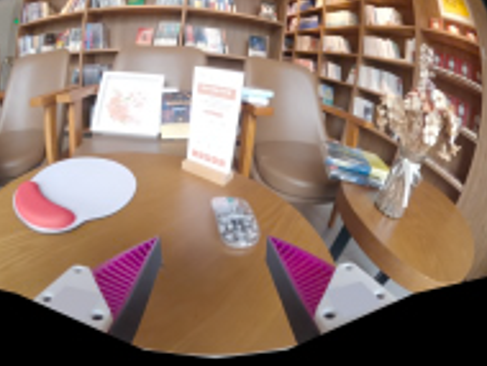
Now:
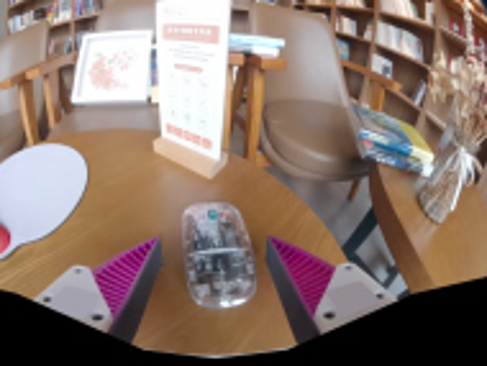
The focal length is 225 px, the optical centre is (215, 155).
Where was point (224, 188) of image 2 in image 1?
[232, 193]
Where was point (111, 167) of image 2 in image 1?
[152, 176]
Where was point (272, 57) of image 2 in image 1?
[263, 106]
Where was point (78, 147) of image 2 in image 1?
[121, 161]
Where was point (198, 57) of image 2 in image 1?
[221, 107]
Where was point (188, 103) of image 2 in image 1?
[211, 136]
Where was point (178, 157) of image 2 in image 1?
[200, 172]
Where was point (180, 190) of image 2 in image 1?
[204, 191]
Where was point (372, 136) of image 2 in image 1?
[337, 162]
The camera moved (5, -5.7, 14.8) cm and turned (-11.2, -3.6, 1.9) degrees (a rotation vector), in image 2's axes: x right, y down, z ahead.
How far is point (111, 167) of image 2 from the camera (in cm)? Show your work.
In image 1: (152, 176)
Lens distortion: too large to triangulate
Estimated depth ~ 29.8 cm
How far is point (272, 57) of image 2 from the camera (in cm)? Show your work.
In image 1: (263, 106)
Lens distortion: too large to triangulate
Estimated depth ~ 51.3 cm
